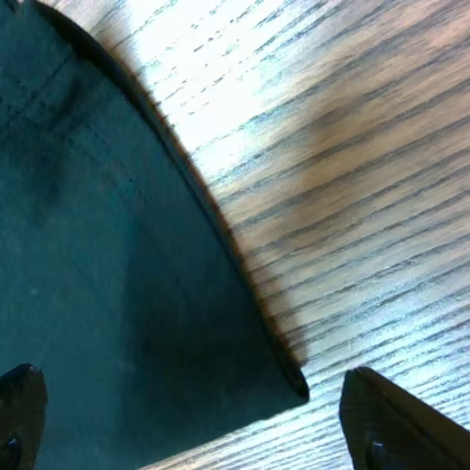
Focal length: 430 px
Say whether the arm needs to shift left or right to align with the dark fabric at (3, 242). Left.
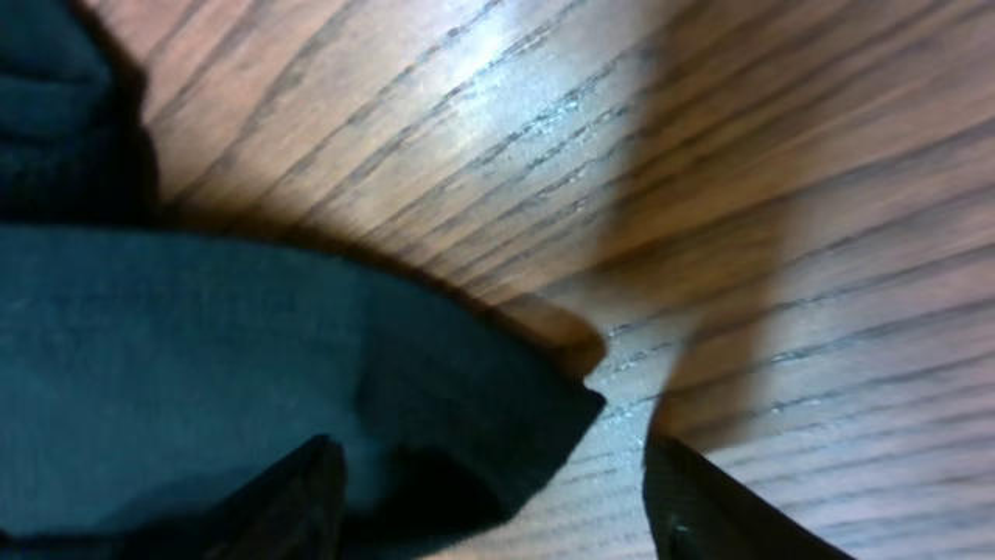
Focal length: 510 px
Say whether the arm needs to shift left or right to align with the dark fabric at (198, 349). Left.
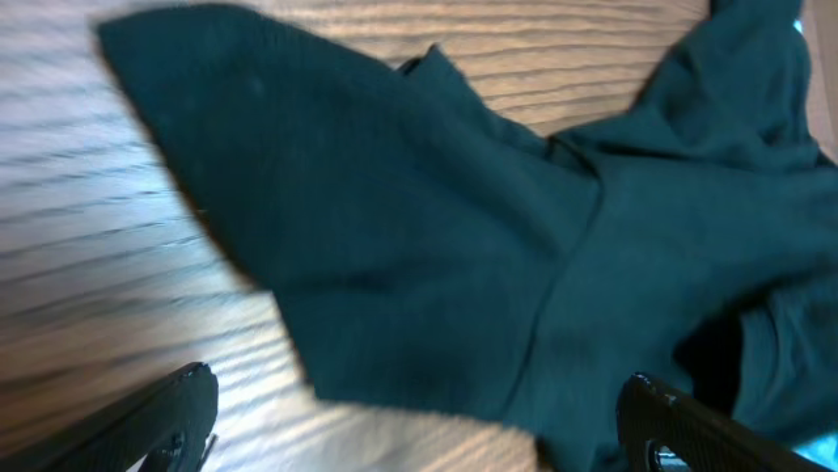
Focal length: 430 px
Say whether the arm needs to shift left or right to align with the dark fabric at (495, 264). Right.
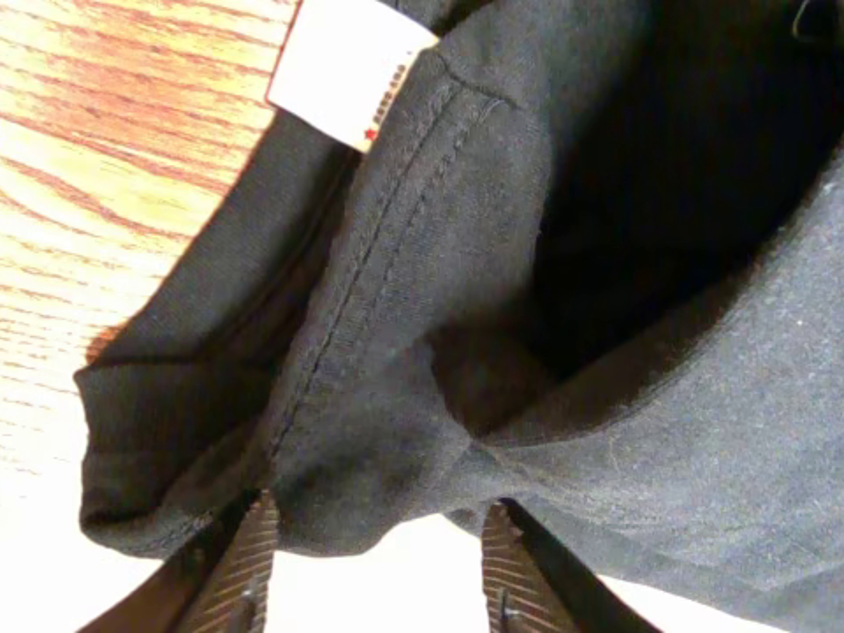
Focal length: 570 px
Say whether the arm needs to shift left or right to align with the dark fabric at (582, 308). Right.
